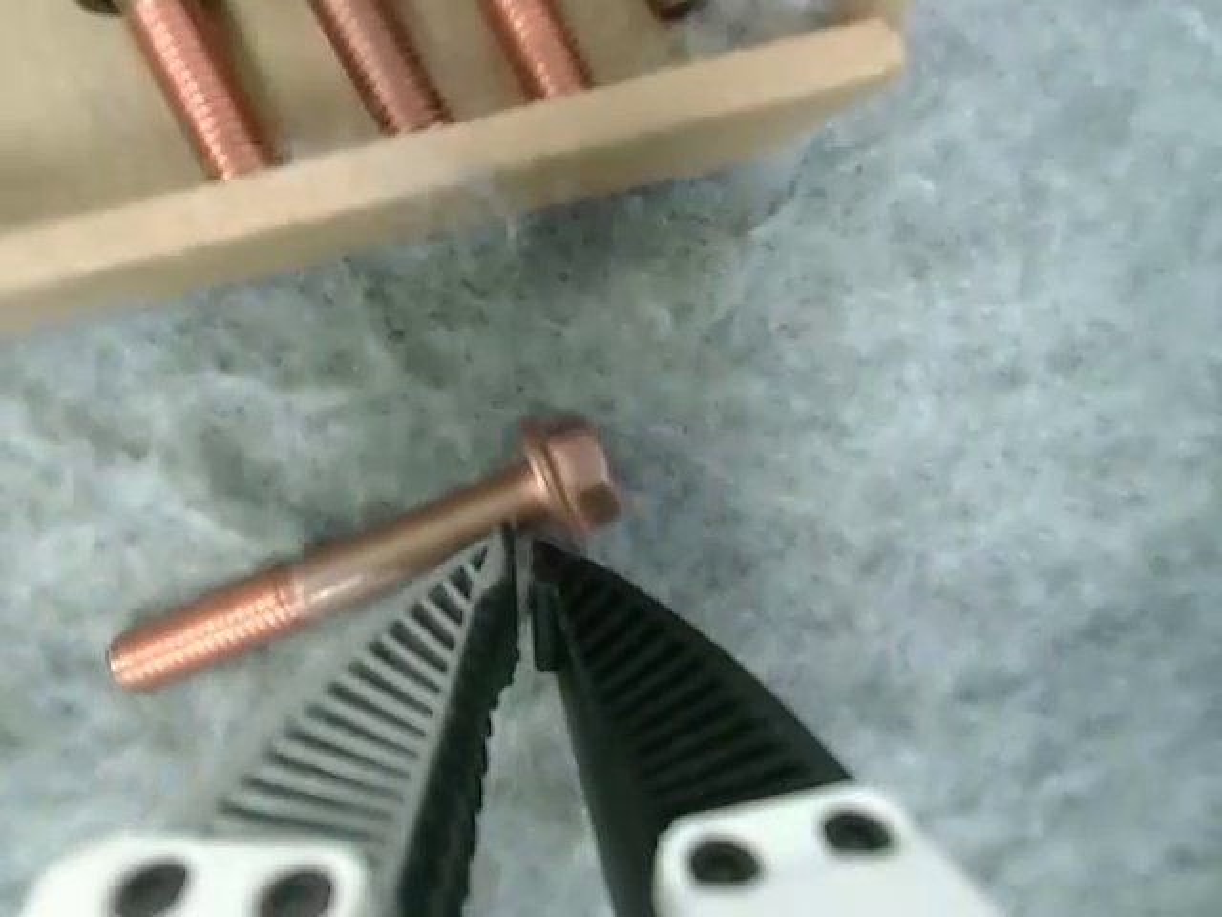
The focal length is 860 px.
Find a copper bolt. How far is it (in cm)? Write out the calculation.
Location: (365, 566)
Edges: (126, 630), (606, 459)
Span in the image = √((606 − 126)² + (630 − 459)²) = 510 px
Real span ≈ 7.1 cm
Depth = focal length × real span ÷ span in the image = 860 × 7.1 ÷ 510 = 12.0 cm
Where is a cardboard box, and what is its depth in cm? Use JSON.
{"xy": [480, 170], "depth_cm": 9.1}
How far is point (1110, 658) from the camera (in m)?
0.137
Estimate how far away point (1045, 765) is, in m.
0.138
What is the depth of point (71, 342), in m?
0.118
